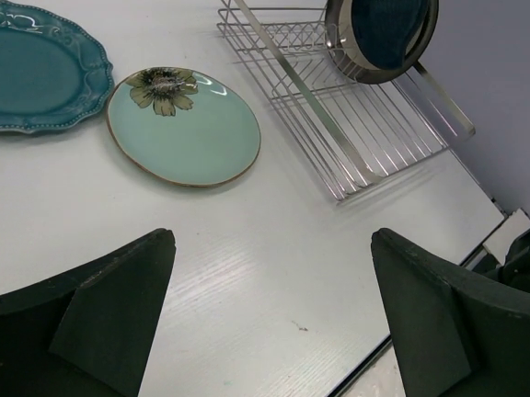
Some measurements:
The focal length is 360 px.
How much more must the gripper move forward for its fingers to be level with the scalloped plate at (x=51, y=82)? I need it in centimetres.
The fingertips would draw even with the scalloped plate at (x=51, y=82) after a forward move of 29.3 cm.
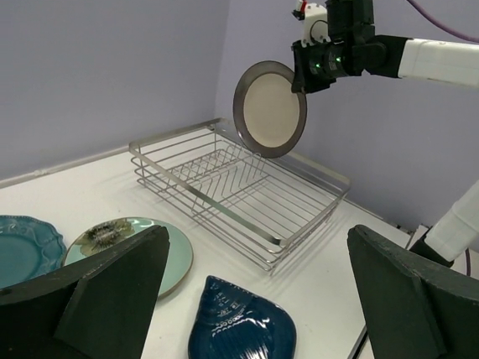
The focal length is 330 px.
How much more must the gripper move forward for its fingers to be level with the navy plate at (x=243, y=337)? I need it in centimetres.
The fingertips would draw even with the navy plate at (x=243, y=337) after a forward move of 5.0 cm.
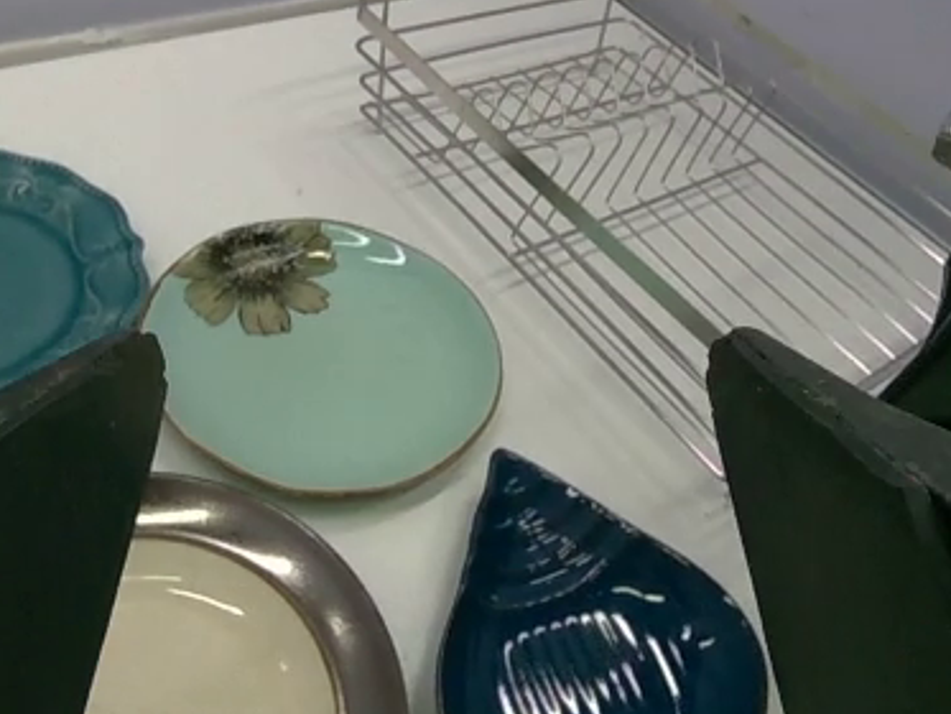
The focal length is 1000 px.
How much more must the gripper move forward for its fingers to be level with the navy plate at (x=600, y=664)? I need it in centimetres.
The fingertips would draw even with the navy plate at (x=600, y=664) after a forward move of 4.6 cm.
